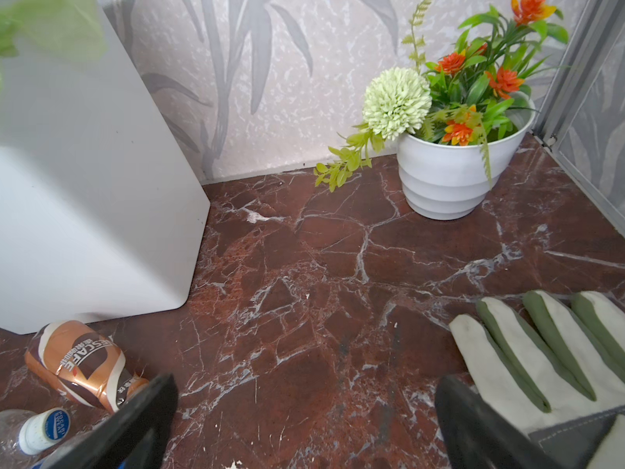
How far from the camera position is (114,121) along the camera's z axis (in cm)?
26.1

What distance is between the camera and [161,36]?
37.8 centimetres

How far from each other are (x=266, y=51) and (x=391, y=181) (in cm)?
26.2

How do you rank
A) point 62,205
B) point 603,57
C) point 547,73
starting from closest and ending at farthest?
point 62,205 < point 603,57 < point 547,73

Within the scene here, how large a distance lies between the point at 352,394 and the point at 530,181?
1.136ft

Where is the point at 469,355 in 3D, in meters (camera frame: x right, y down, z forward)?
(0.137, 0.100, 0.237)

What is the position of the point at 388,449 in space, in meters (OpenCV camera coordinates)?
(0.062, 0.166, 0.220)

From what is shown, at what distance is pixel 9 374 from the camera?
1.069 ft

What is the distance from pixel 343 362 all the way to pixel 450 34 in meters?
0.428

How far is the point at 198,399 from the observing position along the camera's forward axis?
268 millimetres

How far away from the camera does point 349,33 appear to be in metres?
0.376

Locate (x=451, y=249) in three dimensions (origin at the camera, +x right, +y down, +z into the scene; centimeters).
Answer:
(16.5, 1.8, 32.2)

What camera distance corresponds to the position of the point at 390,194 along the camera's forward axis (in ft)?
1.301

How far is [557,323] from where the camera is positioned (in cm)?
24.0

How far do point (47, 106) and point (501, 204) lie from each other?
0.474m

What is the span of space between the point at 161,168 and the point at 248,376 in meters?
0.260

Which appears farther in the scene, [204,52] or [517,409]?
[204,52]

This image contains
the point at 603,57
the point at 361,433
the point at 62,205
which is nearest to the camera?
the point at 62,205

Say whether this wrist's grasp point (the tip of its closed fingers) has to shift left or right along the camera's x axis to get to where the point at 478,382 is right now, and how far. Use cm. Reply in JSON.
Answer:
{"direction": "right", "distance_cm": 14.5}

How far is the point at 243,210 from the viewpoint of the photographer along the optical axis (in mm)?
438

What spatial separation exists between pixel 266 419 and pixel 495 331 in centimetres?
22.5

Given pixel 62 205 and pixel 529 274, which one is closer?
pixel 62 205

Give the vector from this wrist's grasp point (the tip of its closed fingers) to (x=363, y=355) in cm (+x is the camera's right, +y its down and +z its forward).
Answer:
(5.5, 6.3, 17.3)

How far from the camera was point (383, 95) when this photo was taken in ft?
0.814

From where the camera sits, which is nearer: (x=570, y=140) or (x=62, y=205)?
(x=62, y=205)

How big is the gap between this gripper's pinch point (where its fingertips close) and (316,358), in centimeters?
19.3

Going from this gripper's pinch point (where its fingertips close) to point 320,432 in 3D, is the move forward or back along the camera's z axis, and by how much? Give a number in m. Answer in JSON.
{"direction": "forward", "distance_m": 0.140}
